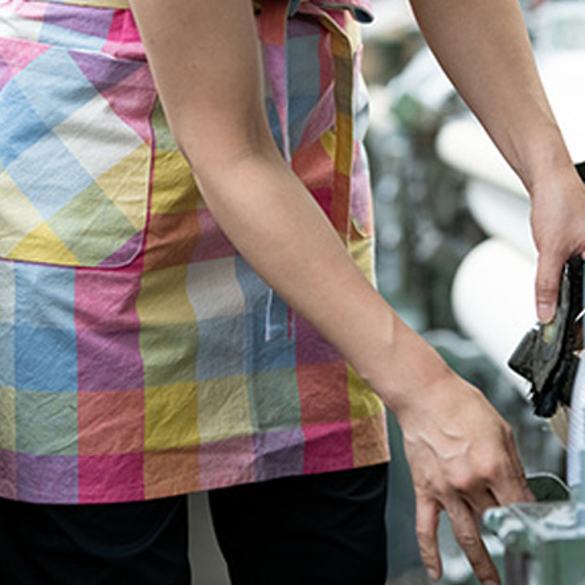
Checking: how far is the apron pocket at pixel <58, 154> from my camera right now?

1.8 m

